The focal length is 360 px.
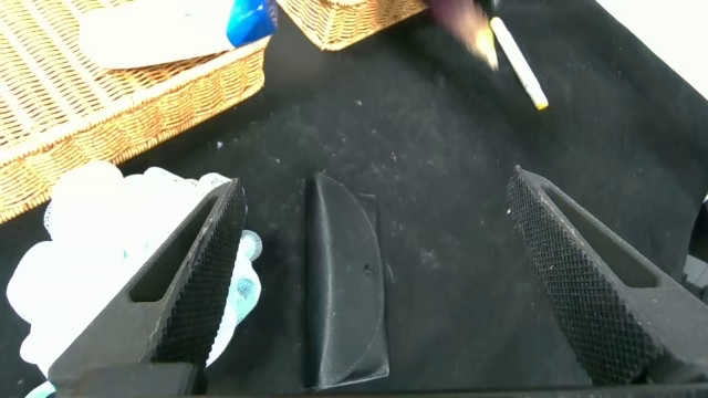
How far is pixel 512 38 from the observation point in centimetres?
52.8

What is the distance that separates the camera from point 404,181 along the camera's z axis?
378 millimetres

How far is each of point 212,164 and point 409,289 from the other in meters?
0.216

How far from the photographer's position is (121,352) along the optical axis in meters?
0.064

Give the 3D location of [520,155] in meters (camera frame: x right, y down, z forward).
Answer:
(0.213, -0.052, 0.437)

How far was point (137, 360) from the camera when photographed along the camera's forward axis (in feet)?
0.205

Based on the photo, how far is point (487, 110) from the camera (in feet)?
1.490

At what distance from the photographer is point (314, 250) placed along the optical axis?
0.976ft

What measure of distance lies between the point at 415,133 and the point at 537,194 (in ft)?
1.022

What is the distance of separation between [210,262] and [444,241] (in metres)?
0.301

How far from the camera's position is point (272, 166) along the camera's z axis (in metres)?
0.346

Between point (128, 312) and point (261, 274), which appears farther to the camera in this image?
point (261, 274)

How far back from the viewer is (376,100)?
414 mm

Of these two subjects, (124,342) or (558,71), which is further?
(558,71)

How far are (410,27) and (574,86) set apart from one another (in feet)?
0.851

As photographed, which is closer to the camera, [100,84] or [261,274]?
[261,274]

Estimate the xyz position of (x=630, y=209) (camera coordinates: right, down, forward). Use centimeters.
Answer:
(35.7, 1.5, 44.6)
